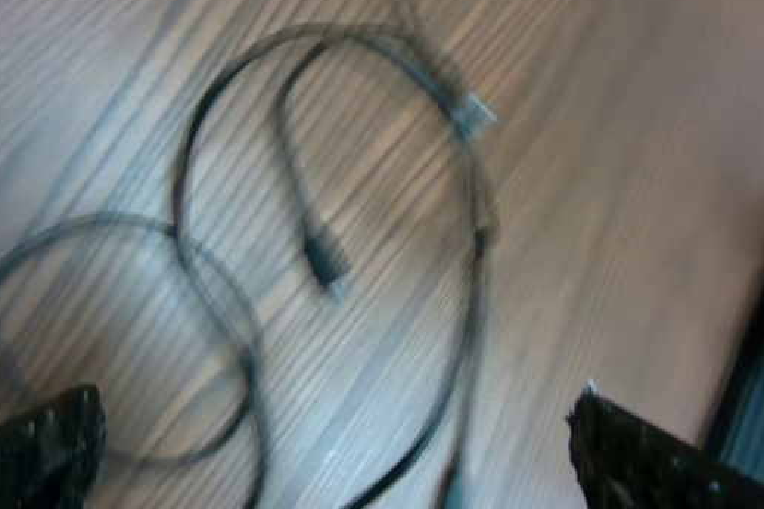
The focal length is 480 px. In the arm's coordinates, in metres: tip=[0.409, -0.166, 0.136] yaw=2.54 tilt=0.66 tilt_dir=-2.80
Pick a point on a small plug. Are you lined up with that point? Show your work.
Small plug: at (325, 255)
Where the gripper would land if lowered vertically: (216, 331)
Error right in the image: about 0.054 m
Error up in the image: about 0.037 m
Image right, in the arm's axes = (cos(yaw), sin(yaw)) = (cos(2.54), sin(2.54)) = (-0.824, 0.566)
Image up, in the arm's axes = (-sin(yaw), cos(yaw)) = (-0.566, -0.824)
Move = error right * image right + error up * image up = 0.054 * (-0.824, 0.566) + 0.037 * (-0.566, -0.824) = (-0.065, 0.000) m
New position = tip + move = (0.409, -0.166) + (-0.065, 0.000) = (0.344, -0.166) m
Distance to move = sqrt((-0.065)^2 + 0.000^2) = 0.065 m
Lined up (within 0.02 m)? 0.065 >= 0.02, so no
